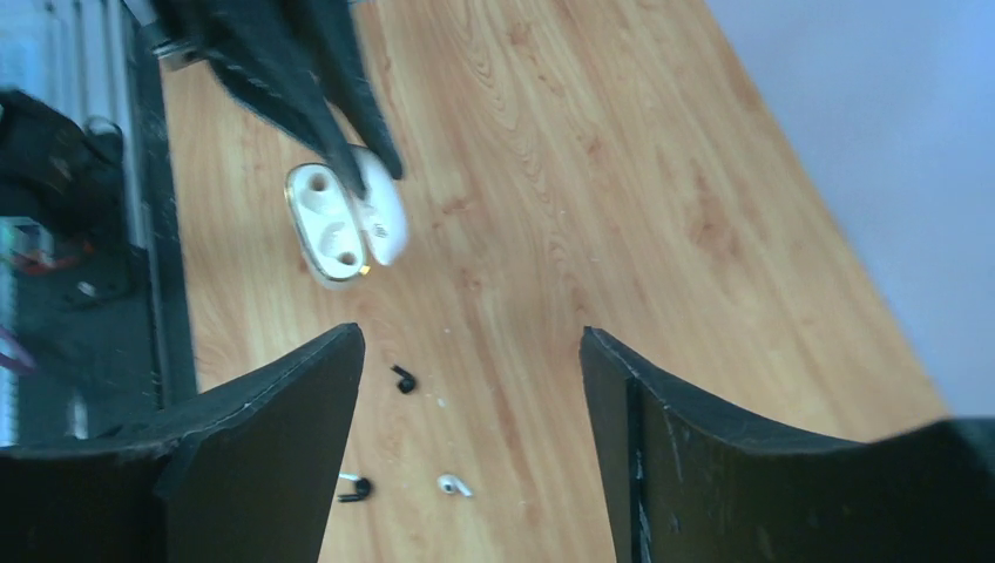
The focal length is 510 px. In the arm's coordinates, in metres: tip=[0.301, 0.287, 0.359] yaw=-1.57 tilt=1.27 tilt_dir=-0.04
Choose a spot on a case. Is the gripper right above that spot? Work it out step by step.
Case: pixel (334, 218)
Going straight down, the gripper lands at: (445, 438)
Gap right in the image ~ -0.054 m
Gap up in the image ~ 0.061 m
Image right, in the arm's axes = (cos(yaw), sin(yaw)) = (cos(-1.57), sin(-1.57)) = (0.001, -1.000)
Image up, in the arm's axes = (-sin(yaw), cos(yaw)) = (1.000, 0.001)
Move = gap right * image right + gap up * image up = -0.054 * (0.001, -1.000) + 0.061 * (1.000, 0.001) = (0.061, 0.054) m
New position = tip + move = (0.301, 0.287) + (0.061, 0.054) = (0.362, 0.341) m
Length of the move = sqrt(0.061**2 + 0.054**2) = 0.081 m
Lined up (within 0.02 m)? 0.081 >= 0.02, so no
